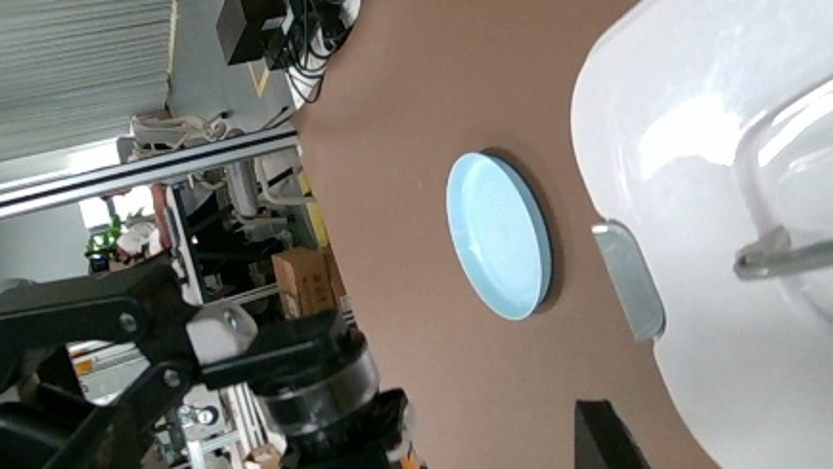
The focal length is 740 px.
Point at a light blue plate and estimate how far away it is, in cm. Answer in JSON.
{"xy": [500, 236], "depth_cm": 80.0}
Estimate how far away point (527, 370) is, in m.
0.834
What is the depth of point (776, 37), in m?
0.280
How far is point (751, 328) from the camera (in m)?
0.324
